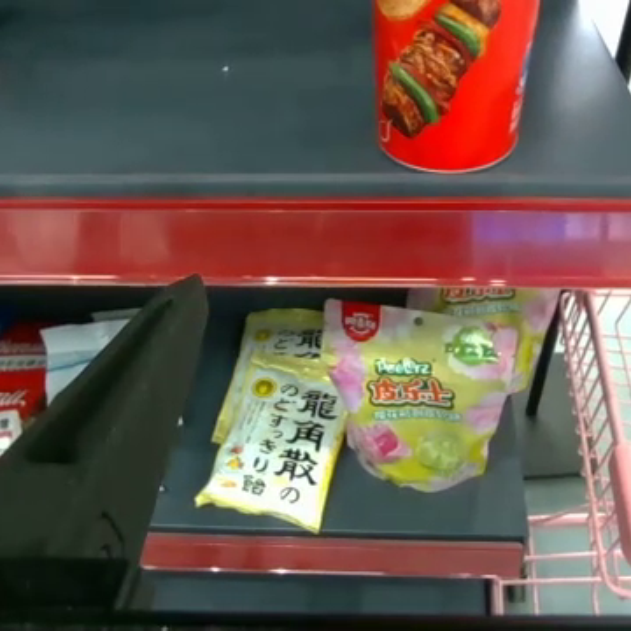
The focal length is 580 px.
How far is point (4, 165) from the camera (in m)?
0.268
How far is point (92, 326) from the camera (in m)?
0.674
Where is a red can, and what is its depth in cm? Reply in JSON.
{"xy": [449, 42], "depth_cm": 21.0}
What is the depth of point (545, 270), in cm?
25.6
